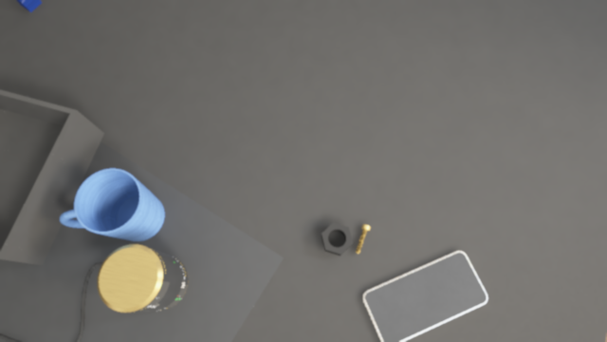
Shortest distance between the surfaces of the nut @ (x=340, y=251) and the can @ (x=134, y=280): 191 mm
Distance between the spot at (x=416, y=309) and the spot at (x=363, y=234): 119 mm
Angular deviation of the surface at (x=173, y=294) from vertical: 0 deg
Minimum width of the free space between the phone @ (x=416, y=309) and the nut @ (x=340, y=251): 58 mm
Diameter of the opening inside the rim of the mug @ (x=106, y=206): 77 mm
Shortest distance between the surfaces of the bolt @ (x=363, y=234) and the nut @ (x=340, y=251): 7 mm
